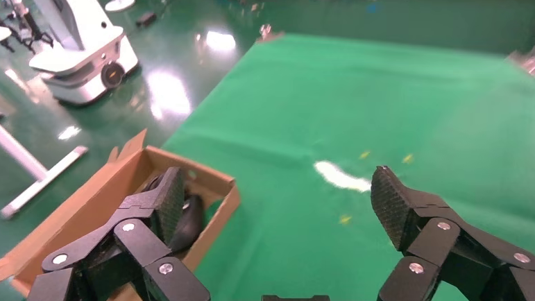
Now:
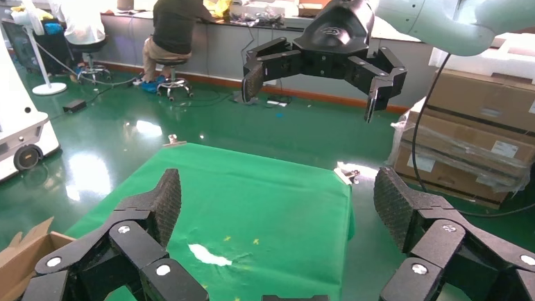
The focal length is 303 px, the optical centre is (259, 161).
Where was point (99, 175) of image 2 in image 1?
[178, 91]
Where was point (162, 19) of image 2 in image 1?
out of view
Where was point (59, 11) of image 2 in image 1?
out of view
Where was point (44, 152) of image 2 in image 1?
[126, 69]
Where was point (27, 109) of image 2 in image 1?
[103, 24]
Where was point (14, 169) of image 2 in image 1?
[103, 88]
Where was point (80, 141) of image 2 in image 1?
[156, 56]
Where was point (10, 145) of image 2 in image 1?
[95, 63]
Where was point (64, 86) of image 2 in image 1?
[132, 0]
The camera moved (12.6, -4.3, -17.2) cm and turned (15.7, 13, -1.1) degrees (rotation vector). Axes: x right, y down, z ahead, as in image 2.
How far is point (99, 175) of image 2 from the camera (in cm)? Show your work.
In image 1: (178, 91)
Lens distortion: small
Without the rotation = (178, 91) rotated by (-15.7, -13, 1.1) degrees = (102, 171)
Disparity in y = 171 - 175 = -4 px, too small to triangulate
Depth: about 214.6 cm
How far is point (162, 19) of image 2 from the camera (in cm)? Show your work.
In image 1: out of view, so can't triangulate
Depth: about 297.2 cm
